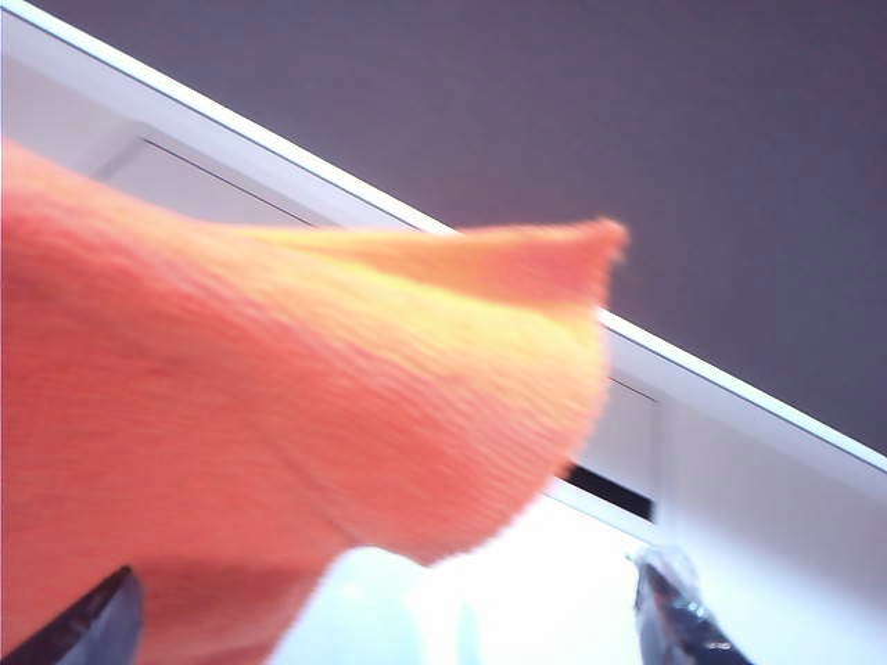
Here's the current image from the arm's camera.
1. Checking: how far is the dark strip seen at 632,502 from my camera right now?
Approximately 15.0 inches
2. The gripper needs to line up with the dark strip seen at 632,502; what side-to-side move does that take?
4.5 inches right
